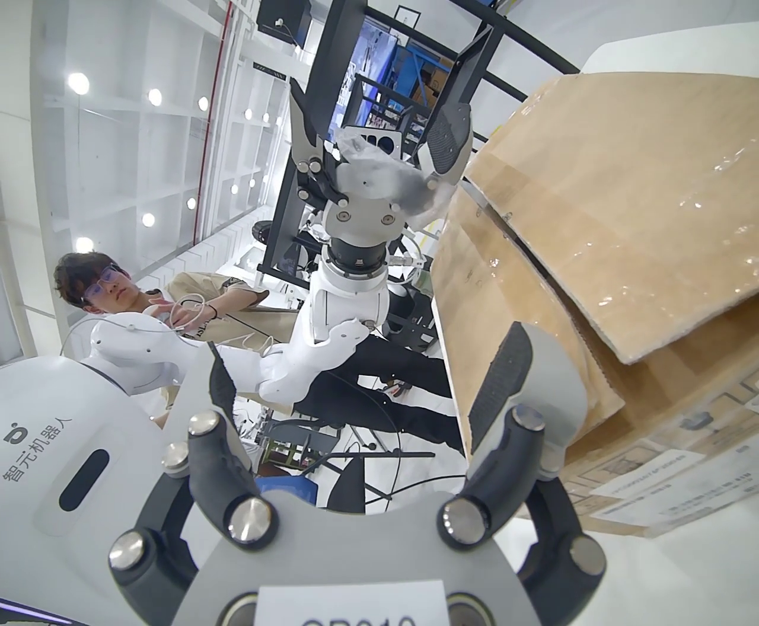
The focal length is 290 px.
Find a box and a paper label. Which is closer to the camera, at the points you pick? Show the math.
Box: at (620, 188), depth ≈ 13.5 cm
Paper label: at (417, 603), depth ≈ 4.5 cm
Comparison: 4.5 < 13.5
Closer to the camera: paper label
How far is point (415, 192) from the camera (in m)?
0.224
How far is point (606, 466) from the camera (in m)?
0.128
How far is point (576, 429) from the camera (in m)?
0.076
